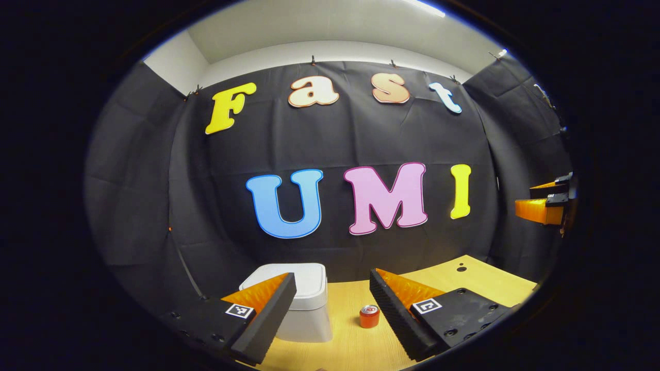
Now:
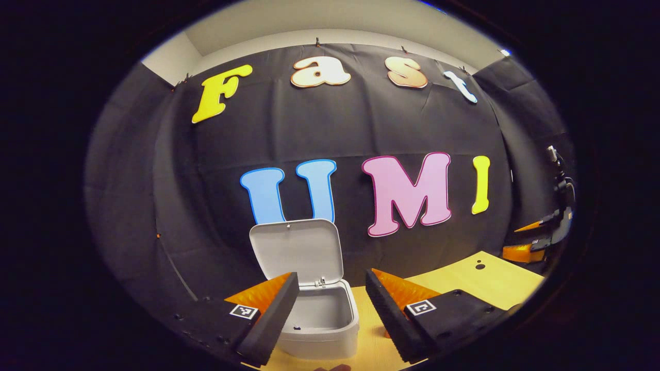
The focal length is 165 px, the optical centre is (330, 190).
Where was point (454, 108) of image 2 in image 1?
[435, 120]
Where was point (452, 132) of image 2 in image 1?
[430, 143]
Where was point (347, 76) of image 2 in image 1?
[336, 96]
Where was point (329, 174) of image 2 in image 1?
[317, 182]
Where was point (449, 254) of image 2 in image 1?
[430, 255]
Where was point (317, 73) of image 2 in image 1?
[311, 93]
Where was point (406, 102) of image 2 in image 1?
[387, 117]
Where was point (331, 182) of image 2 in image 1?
[319, 188]
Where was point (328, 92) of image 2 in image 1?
[319, 111]
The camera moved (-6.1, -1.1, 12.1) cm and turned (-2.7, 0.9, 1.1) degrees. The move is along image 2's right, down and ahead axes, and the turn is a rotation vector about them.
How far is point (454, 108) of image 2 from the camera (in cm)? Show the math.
Same point in image 1: (435, 120)
Lens distortion: too large to triangulate
Depth ≈ 50.2 cm
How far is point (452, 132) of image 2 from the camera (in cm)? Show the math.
Same point in image 1: (430, 143)
Lens distortion: too large to triangulate
Depth ≈ 51.1 cm
